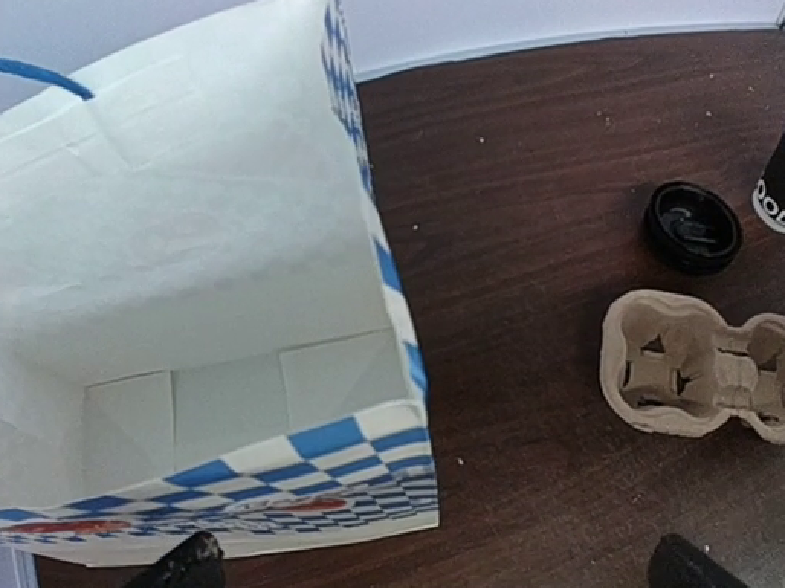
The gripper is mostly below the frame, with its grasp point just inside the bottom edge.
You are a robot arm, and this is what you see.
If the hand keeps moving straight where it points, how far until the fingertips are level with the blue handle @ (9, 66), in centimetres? Approx. 7.5 cm.
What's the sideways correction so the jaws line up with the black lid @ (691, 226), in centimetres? Just about 22.3 cm to the right.
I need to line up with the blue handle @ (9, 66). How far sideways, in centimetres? Estimate: 14.2 cm to the left.
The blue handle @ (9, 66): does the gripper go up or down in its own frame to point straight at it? You'd move up.
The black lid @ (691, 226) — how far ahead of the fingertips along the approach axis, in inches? 13.5 in more.
